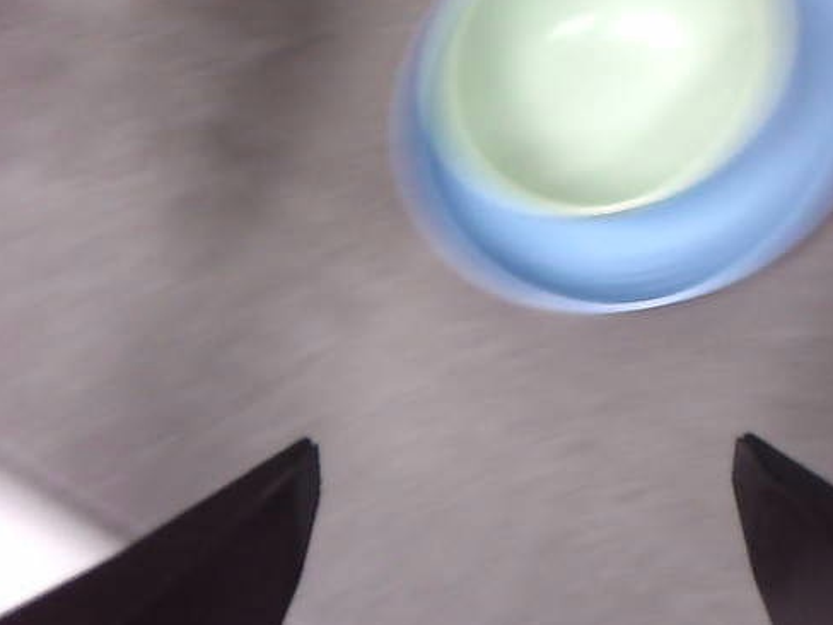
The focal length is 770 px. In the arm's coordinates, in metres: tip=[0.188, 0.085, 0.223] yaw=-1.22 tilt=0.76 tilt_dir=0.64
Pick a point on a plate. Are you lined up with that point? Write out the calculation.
Plate: at (649, 255)
Spot straight below the gripper: (657, 522)
Gap right in the picture ~ 0.004 m
Gap up in the picture ~ 0.112 m
Picture right, in the arm's axes = (cos(yaw), sin(yaw)) = (cos(-1.22), sin(-1.22)) = (0.344, -0.939)
Picture up, in the arm's axes = (-sin(yaw), cos(yaw)) = (0.939, 0.344)
Move = gap right * picture right + gap up * picture up = 0.004 * (0.344, -0.939) + 0.112 * (0.939, 0.344) = (0.107, 0.035) m
Target = tip + move = (0.188, 0.085) + (0.107, 0.035) = (0.295, 0.120) m
Distance to move = sqrt(0.107**2 + 0.035**2) = 0.113 m
Lined up (within 0.02 m)? 0.113 >= 0.02, so no
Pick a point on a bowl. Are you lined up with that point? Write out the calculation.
Bowl: at (613, 50)
Spot straight below the gripper: (657, 522)
Gap right in the picture ~ -0.008 m
Gap up in the picture ~ 0.216 m
Picture right, in the arm's axes = (cos(yaw), sin(yaw)) = (cos(-1.22), sin(-1.22)) = (0.344, -0.939)
Picture up, in the arm's axes = (-sin(yaw), cos(yaw)) = (0.939, 0.344)
Move = gap right * picture right + gap up * picture up = -0.008 * (0.344, -0.939) + 0.216 * (0.939, 0.344) = (0.200, 0.082) m
Target = tip + move = (0.188, 0.085) + (0.200, 0.082) = (0.388, 0.167) m
Distance to move = sqrt(0.200**2 + 0.082**2) = 0.216 m
Lined up (within 0.02 m)? 0.216 >= 0.02, so no
